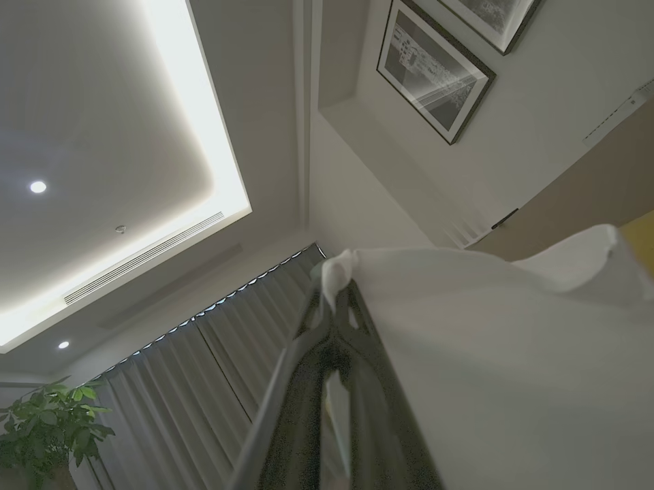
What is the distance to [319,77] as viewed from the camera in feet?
6.442

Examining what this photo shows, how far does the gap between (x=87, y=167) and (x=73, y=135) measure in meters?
0.228

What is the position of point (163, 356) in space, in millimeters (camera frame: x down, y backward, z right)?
(1097, -3214, -1613)

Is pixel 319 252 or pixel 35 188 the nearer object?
pixel 35 188

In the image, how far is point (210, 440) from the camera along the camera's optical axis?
2.933 metres

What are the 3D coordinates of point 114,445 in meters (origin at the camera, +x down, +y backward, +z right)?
(1.818, -2.871, -1.924)

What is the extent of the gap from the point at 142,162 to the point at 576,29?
2.263 metres

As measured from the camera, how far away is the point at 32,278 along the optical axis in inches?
90.20

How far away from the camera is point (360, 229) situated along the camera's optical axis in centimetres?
253.1

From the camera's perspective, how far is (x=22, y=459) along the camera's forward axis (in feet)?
6.732

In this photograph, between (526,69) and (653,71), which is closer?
(653,71)

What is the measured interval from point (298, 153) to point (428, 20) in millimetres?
1462

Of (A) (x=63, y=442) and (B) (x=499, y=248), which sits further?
(A) (x=63, y=442)

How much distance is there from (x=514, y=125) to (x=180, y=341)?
3.288 m

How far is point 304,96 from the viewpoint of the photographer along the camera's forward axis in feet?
7.149

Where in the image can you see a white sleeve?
(577,300)

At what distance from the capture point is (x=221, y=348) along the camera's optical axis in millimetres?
3272

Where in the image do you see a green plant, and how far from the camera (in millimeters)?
[44, 429], 2142 millimeters

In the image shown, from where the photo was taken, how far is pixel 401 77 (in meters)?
1.772
